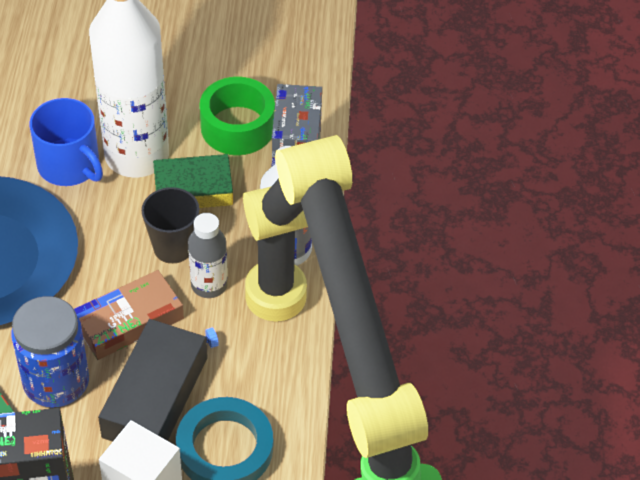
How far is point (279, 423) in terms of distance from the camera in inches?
75.45

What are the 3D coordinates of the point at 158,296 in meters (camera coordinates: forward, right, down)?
(1.988, -0.201, 0.070)

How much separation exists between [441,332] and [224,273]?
92.9cm

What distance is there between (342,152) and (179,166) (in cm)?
52.1

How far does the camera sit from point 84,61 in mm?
2275

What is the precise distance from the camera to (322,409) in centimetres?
193.0

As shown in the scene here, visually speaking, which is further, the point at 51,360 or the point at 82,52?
the point at 82,52

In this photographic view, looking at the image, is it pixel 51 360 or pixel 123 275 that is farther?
pixel 123 275

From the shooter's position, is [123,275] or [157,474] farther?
[123,275]

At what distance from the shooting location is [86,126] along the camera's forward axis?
7.039 ft

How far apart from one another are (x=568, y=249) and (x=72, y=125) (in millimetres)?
1162

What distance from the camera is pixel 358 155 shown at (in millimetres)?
3113

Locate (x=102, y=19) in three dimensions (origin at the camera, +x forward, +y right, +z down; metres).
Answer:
(1.956, -0.267, -0.270)

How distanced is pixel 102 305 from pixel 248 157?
12.78 inches

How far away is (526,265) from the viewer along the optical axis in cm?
295.9

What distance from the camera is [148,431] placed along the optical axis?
1795mm

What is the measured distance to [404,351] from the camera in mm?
2834
